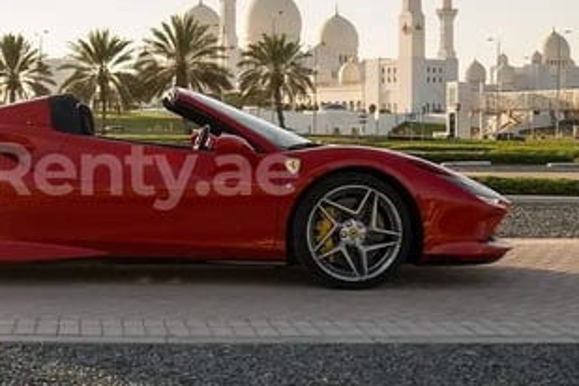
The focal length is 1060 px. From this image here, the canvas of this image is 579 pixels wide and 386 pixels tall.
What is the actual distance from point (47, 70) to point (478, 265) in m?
53.2

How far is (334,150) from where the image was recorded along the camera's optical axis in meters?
6.73

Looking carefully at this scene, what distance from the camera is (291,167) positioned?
660 cm

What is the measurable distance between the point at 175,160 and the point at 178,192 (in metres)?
0.20

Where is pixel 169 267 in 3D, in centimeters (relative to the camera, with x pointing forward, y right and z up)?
(778, -88, -55)

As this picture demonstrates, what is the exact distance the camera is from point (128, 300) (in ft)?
20.2

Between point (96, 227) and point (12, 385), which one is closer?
point (12, 385)

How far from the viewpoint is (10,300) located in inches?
237

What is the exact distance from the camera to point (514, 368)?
15.1ft

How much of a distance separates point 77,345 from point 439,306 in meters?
2.31

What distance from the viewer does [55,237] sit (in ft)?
21.0

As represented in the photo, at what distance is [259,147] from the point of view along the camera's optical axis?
6636mm

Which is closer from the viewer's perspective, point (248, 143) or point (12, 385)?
point (12, 385)

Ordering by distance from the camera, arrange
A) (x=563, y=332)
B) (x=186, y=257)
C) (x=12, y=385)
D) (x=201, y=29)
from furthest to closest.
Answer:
(x=201, y=29), (x=186, y=257), (x=563, y=332), (x=12, y=385)

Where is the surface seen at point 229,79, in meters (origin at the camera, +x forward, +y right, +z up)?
(51.55, -2.92, 5.51)

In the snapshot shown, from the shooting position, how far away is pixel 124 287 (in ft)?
21.9

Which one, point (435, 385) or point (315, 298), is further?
point (315, 298)

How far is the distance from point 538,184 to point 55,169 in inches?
380

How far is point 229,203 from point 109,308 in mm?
1079

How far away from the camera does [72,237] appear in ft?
21.0

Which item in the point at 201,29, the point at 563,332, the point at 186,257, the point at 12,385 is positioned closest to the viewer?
the point at 12,385

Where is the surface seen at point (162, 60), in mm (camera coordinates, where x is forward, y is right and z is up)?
(49562, -5988, 6226)

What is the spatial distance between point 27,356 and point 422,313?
234cm
